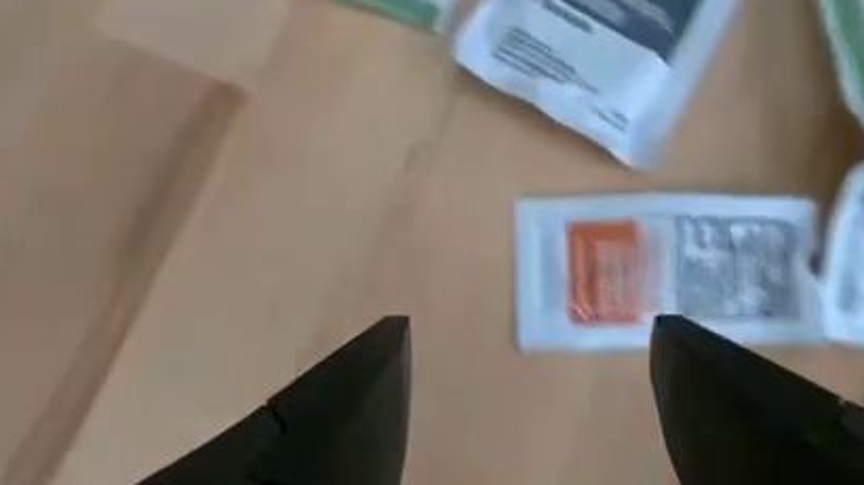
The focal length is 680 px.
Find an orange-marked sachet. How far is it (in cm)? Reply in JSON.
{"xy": [671, 266], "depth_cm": 14.4}
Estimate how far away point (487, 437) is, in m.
0.138
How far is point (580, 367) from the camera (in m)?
0.141
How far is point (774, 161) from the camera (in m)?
0.149
